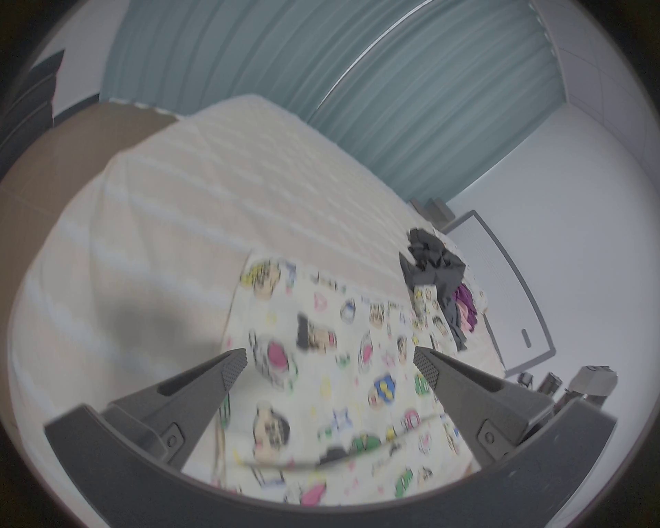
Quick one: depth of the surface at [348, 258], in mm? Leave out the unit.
343
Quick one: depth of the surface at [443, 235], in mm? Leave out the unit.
1361
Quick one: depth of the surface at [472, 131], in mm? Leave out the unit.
1034
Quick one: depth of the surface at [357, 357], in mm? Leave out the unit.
225
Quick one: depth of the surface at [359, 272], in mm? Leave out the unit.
341
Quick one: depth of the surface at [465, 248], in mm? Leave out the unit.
1461
